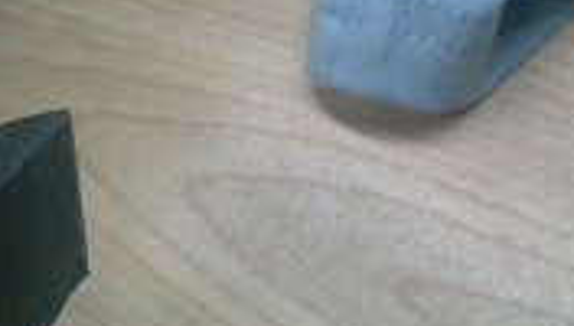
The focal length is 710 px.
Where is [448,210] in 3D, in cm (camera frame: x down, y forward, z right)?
(0.8, 11.6, 2.7)

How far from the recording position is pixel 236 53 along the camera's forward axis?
13.5 centimetres

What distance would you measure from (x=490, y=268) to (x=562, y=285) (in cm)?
1.1

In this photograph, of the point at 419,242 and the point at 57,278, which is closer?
the point at 57,278

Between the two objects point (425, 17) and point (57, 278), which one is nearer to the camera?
point (57, 278)

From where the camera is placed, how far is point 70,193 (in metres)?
0.088

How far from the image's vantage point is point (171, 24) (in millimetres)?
140

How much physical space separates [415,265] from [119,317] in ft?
0.160

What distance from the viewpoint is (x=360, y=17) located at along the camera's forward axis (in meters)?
0.114

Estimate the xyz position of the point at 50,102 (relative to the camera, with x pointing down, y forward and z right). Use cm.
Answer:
(-1.2, 13.8, -4.5)

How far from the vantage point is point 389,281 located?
114 mm

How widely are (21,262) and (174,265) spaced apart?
0.146 feet

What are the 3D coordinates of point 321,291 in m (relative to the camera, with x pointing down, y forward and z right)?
(0.020, 0.115, 0.006)

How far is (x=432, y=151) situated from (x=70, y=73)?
7.1 cm

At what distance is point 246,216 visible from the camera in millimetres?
122

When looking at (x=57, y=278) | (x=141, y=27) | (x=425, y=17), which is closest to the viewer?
(x=57, y=278)

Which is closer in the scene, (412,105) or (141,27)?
(412,105)

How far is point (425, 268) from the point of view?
0.372 feet

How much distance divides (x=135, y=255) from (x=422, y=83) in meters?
0.056

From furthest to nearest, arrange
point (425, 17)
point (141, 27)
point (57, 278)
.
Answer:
point (141, 27) → point (425, 17) → point (57, 278)

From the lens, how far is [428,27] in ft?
0.359

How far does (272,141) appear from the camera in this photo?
0.416ft
